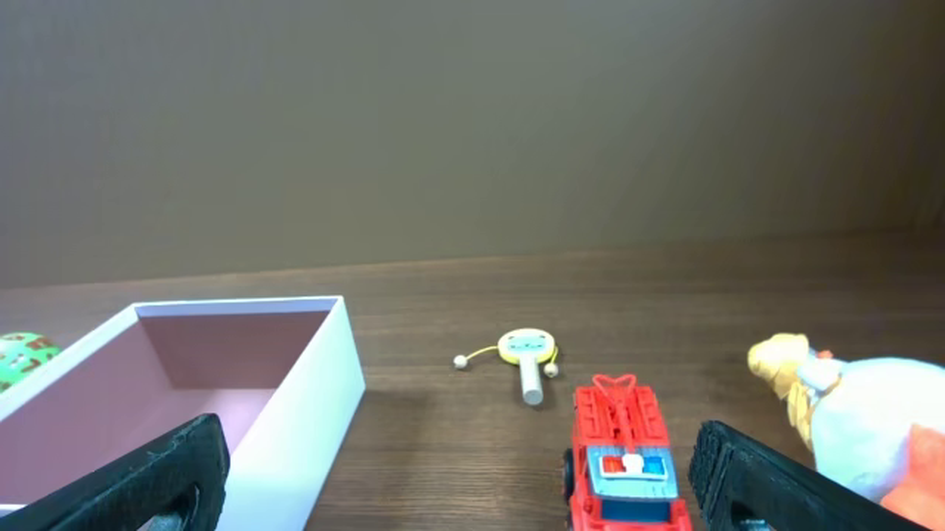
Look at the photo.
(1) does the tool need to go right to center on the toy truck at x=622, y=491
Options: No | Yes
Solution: Yes
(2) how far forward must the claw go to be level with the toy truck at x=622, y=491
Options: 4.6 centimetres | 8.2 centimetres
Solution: 8.2 centimetres
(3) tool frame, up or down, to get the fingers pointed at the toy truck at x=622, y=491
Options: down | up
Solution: down
